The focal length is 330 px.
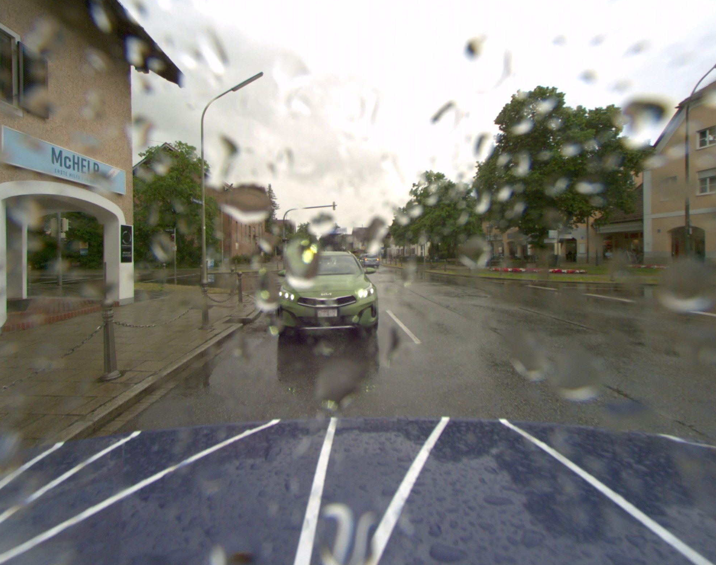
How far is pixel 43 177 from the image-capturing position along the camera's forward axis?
18.4ft

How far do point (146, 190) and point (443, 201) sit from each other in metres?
33.0

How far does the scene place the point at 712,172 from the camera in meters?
22.7

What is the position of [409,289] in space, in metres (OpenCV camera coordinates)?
(1.95, 0.24, 13.35)

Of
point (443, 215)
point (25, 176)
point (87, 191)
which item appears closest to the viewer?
point (25, 176)

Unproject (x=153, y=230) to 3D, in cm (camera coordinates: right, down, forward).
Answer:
(-2057, -525, 3120)

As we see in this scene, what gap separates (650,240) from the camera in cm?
2695

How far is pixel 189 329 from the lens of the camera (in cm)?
659

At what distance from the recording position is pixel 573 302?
35200mm

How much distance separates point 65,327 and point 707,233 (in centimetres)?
3371

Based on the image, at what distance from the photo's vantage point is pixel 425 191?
52.2 meters

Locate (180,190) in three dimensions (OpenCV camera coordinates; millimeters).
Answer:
(-16420, -8423, 28443)

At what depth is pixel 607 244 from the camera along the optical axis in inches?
1520

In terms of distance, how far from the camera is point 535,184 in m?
21.8

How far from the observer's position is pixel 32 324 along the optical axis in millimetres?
6016

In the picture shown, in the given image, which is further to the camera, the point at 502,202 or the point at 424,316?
the point at 502,202

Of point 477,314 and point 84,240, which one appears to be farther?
point 84,240

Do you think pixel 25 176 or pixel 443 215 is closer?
pixel 25 176

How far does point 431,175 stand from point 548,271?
34.9m

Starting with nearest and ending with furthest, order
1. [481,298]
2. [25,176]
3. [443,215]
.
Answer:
[25,176]
[481,298]
[443,215]

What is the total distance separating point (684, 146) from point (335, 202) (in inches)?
1064

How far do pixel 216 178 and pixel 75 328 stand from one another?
129ft

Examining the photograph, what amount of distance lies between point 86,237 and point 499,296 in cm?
3210
